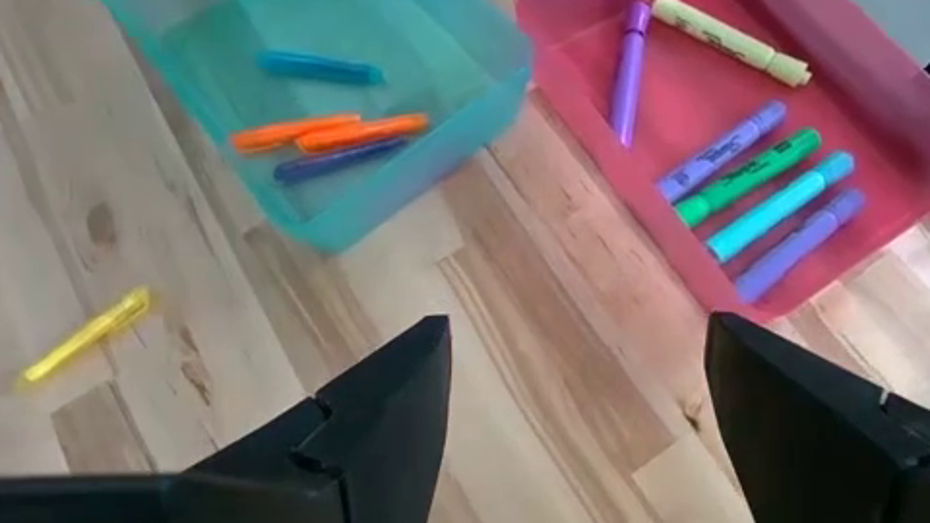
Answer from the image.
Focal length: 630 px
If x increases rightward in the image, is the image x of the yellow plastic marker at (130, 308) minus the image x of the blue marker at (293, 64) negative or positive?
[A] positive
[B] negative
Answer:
B
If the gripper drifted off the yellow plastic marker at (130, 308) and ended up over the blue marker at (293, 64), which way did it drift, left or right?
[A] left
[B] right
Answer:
B
